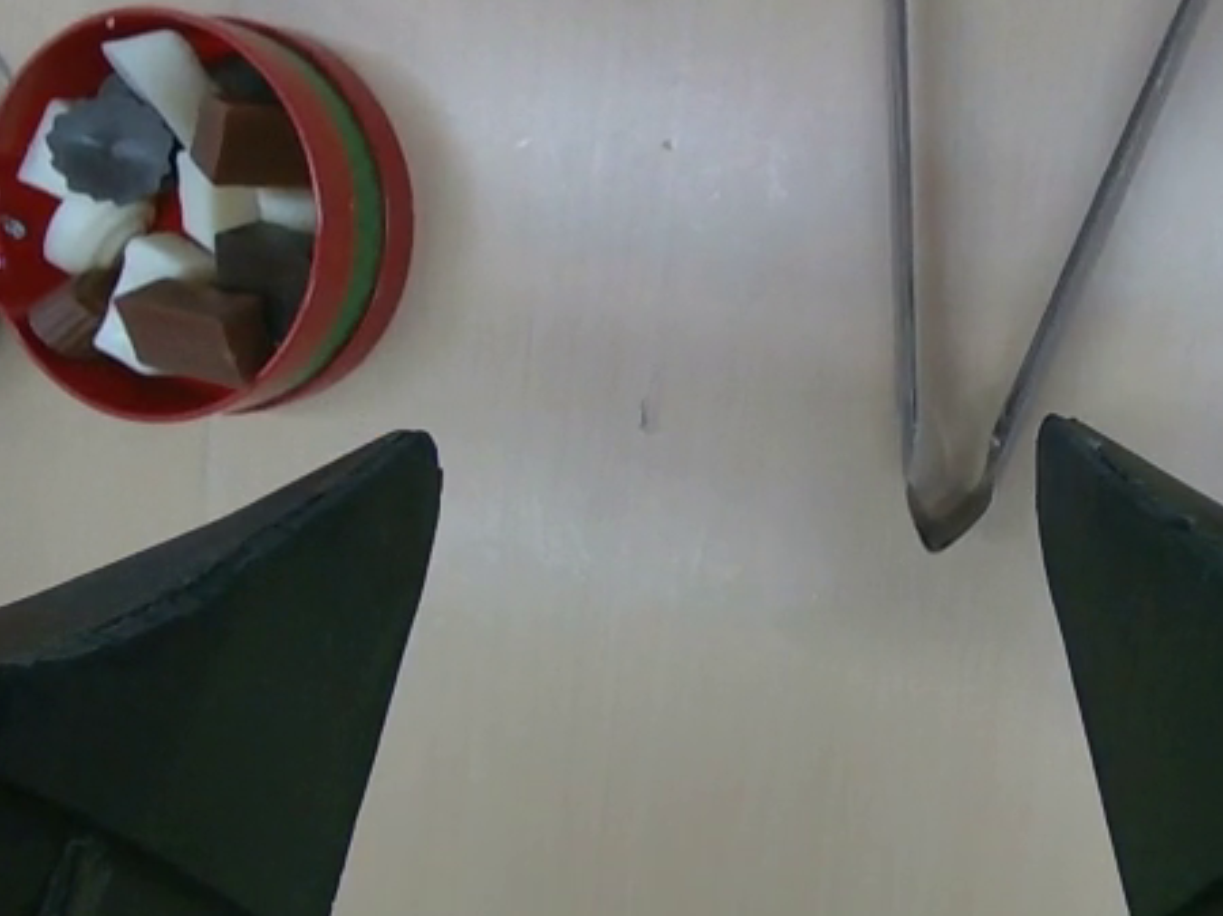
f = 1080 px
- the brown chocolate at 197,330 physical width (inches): 0.9
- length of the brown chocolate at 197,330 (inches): 1.5
